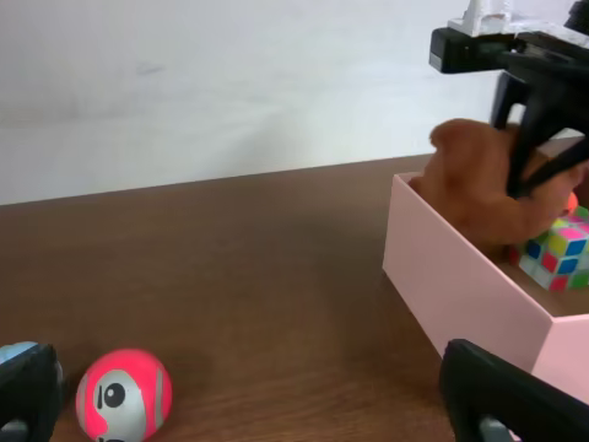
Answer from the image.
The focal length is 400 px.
> fingers to the multicoloured puzzle cube how far
[meters]
Approx. 0.345 metres.
> How big is the gap between the gripper tips and the brown plush toy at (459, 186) (meters)?
Approx. 0.274 metres.
